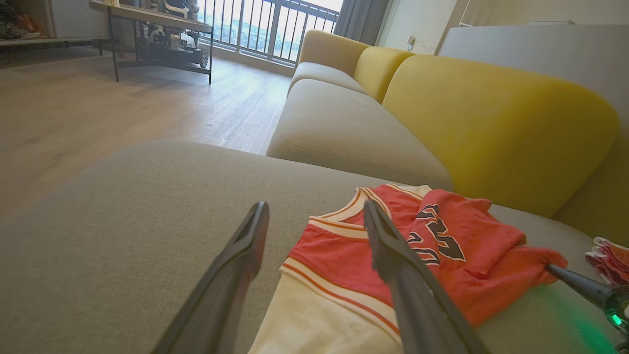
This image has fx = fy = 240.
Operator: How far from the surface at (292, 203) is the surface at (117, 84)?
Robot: About 1.973 m apart.
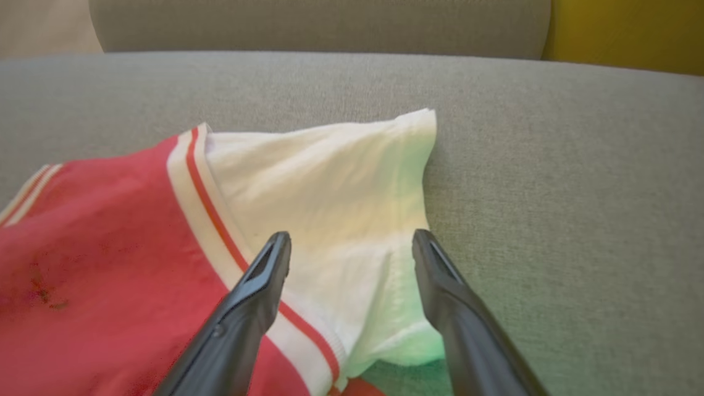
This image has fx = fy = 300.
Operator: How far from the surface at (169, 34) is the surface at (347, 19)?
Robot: About 0.229 m apart.
